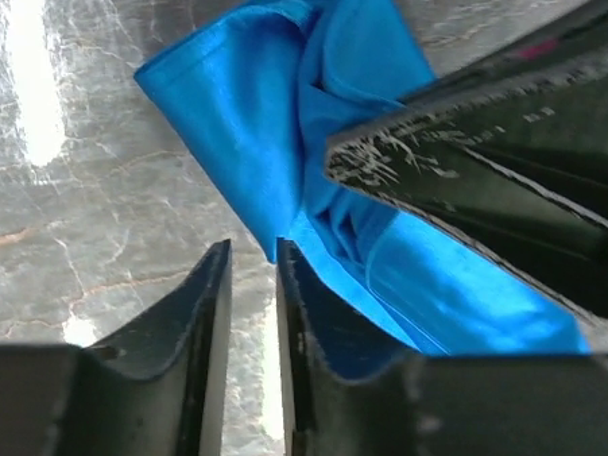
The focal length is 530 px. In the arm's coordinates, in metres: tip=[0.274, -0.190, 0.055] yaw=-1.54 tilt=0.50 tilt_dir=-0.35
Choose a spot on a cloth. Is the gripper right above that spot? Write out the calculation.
Cloth: at (318, 57)
Spot straight below the gripper: (241, 223)
Gap right in the picture: about 0.022 m
Gap up in the picture: about 0.051 m
Picture right, in the arm's axes = (cos(yaw), sin(yaw)) = (cos(-1.54), sin(-1.54)) = (0.031, -1.000)
Picture up, in the arm's axes = (-sin(yaw), cos(yaw)) = (1.000, 0.031)
Move = gap right * picture right + gap up * picture up = 0.022 * (0.031, -1.000) + 0.051 * (1.000, 0.031) = (0.052, -0.020) m
New position = tip + move = (0.274, -0.190) + (0.052, -0.020) = (0.326, -0.210) m
Length of the move = sqrt(0.052^2 + (-0.020)^2) = 0.056 m
Lined up (within 0.02 m)? 0.056 >= 0.02, so no
